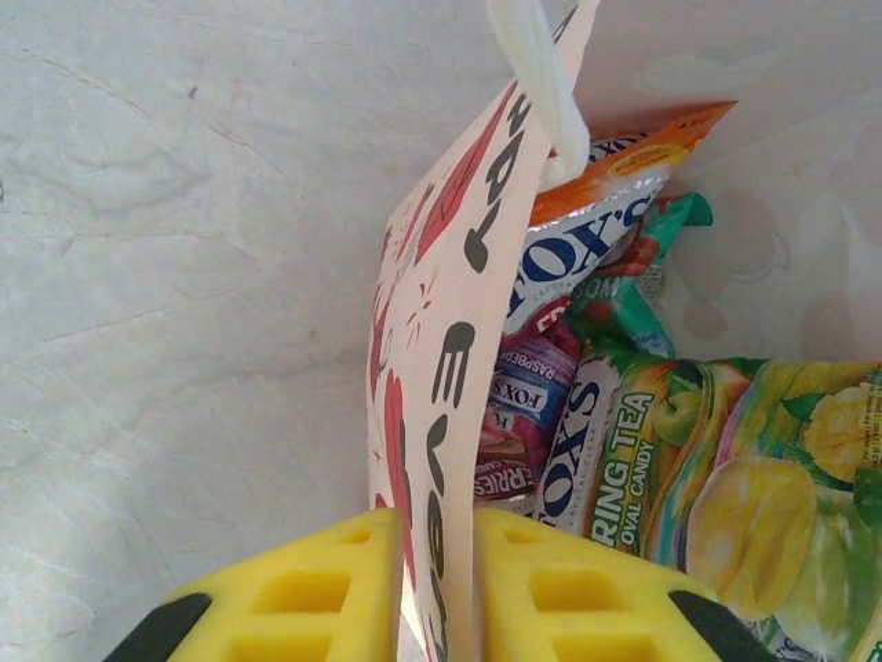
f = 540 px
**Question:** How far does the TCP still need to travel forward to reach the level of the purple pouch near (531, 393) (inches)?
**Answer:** The purple pouch near (531, 393) is 5.6 in ahead.

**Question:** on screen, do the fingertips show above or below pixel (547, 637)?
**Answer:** The fingertips appear above pixel (547, 637) in the photo.

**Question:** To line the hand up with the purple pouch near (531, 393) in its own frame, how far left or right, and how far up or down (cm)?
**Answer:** The gripper should go 4.4 cm right and 6.1 cm down.

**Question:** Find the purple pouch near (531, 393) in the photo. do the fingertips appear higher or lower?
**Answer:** In the photo, the fingertips appear lower than the purple pouch near (531, 393).

